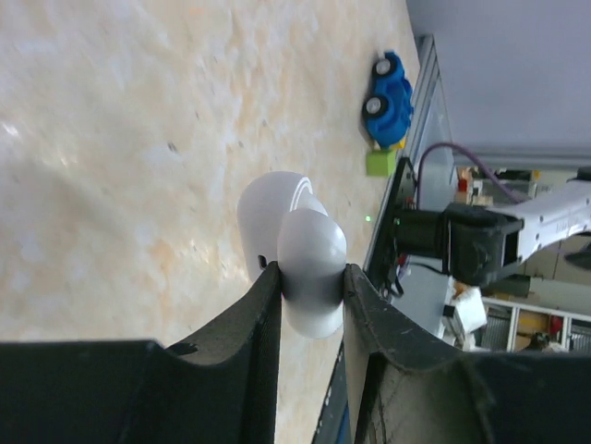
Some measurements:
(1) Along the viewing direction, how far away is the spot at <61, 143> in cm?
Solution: 16.7 cm
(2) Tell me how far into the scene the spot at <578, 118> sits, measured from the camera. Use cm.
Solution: 64.1 cm
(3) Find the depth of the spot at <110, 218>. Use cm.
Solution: 18.9 cm
